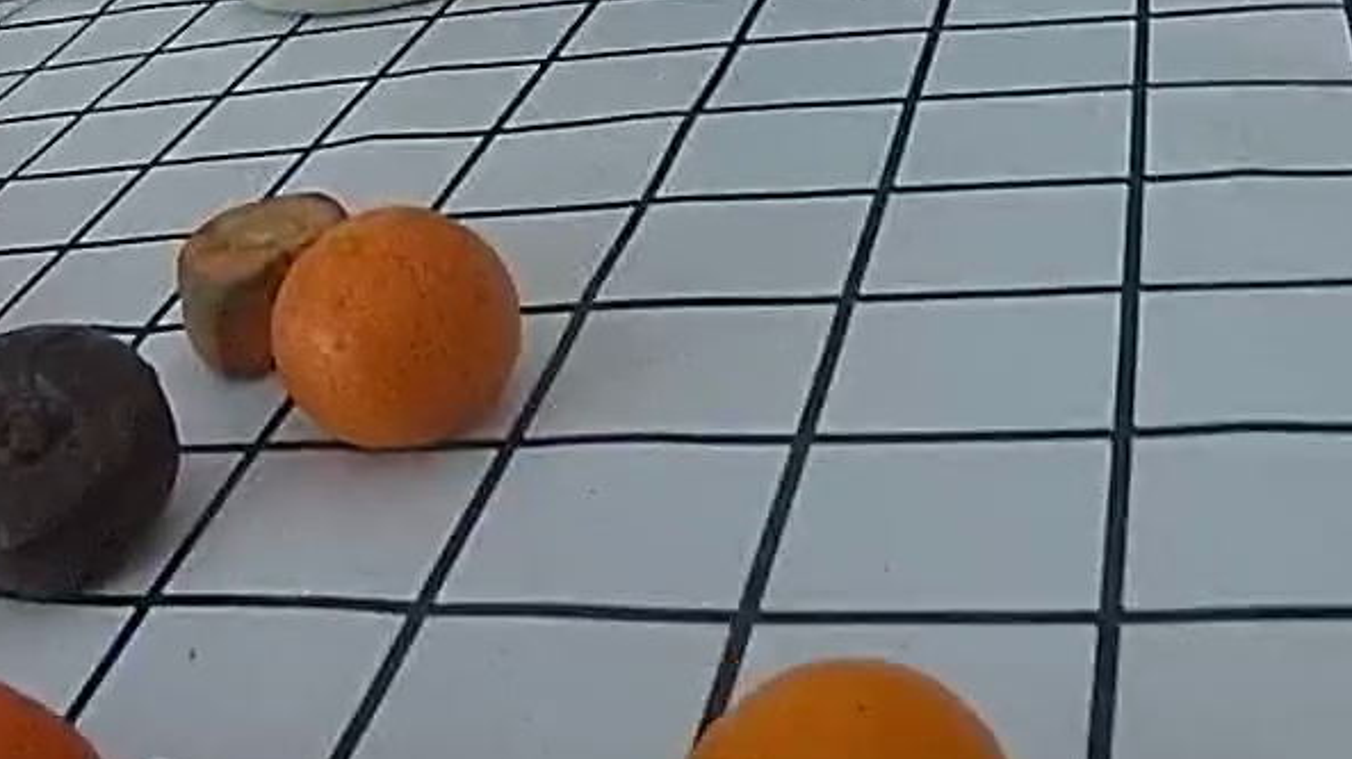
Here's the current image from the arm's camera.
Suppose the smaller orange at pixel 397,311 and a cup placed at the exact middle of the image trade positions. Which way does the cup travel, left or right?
Left

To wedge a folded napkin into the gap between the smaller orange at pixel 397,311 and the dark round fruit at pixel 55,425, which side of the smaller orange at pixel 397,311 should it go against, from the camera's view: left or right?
Left

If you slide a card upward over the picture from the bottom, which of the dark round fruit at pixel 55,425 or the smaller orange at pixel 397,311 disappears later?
The smaller orange

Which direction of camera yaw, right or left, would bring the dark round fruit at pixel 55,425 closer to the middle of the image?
Left

